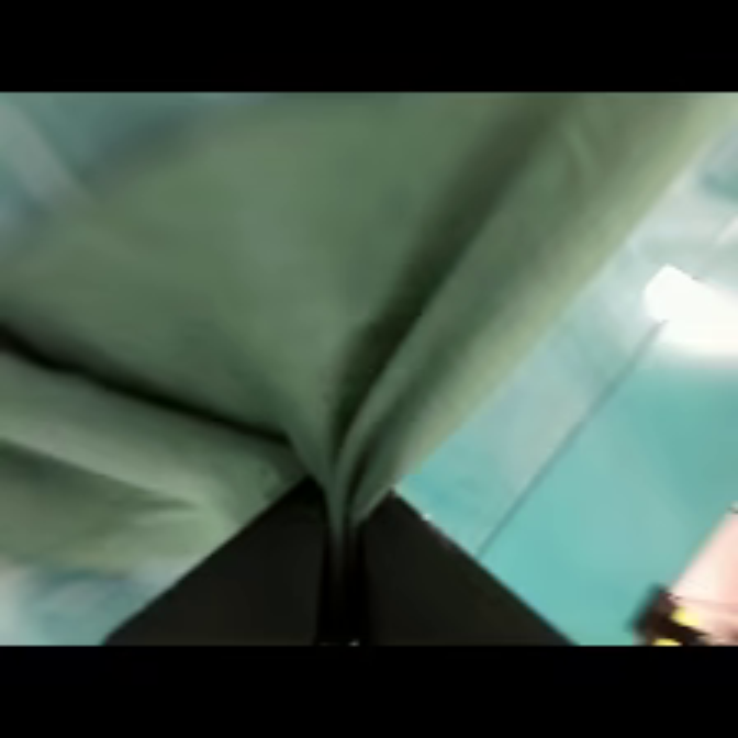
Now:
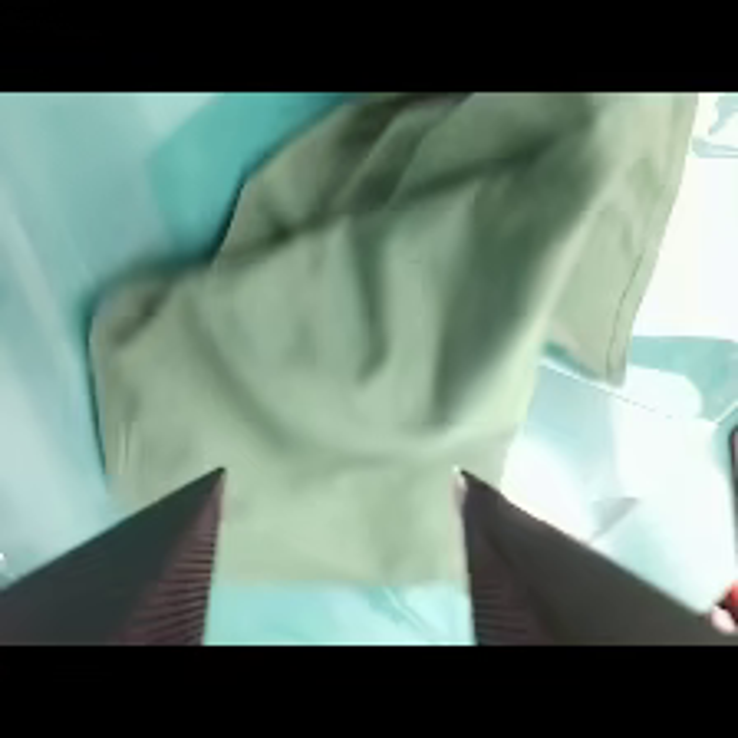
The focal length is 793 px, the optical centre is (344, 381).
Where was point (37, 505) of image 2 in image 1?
out of view
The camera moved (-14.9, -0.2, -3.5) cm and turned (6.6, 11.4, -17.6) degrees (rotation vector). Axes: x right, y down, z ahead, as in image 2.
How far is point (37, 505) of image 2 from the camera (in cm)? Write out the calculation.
In image 1: out of view, so can't triangulate
Depth by eye ≈ 33.0 cm
